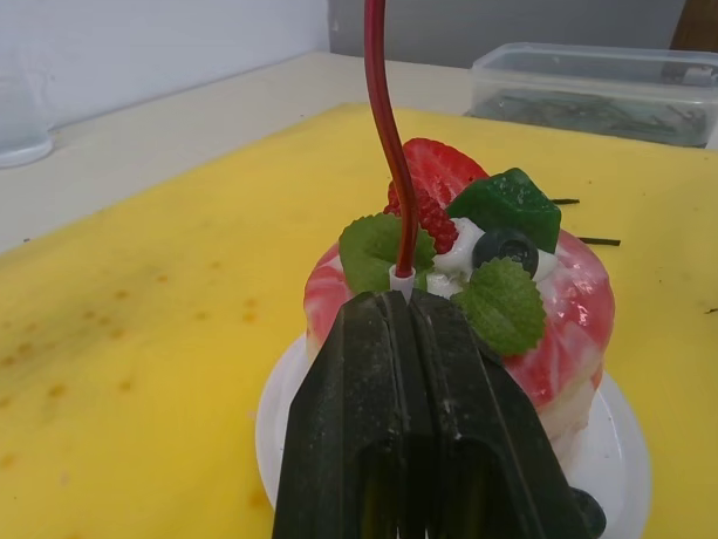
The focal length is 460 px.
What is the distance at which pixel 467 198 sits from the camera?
122 millimetres

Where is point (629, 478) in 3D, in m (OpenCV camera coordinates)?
(0.083, 0.064, 0.141)

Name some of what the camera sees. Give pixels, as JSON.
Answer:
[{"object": "candle", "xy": [385, 129]}]

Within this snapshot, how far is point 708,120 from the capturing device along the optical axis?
0.377 m

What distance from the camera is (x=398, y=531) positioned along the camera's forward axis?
0.061 meters

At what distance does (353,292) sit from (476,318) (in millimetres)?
29

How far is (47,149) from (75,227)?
220mm

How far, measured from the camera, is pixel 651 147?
37.2 centimetres

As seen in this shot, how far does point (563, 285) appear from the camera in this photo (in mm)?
117

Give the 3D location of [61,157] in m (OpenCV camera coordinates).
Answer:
(-0.302, -0.114, 0.464)

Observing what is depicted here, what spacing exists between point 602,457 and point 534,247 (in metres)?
0.081

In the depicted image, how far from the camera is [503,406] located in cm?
6.3

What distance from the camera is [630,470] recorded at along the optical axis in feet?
0.470

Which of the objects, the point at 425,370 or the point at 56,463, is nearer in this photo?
the point at 425,370

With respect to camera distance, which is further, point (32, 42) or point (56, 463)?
point (32, 42)

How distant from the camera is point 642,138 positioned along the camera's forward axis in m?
0.388

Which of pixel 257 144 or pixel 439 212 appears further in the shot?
pixel 257 144

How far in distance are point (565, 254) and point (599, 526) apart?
75 mm
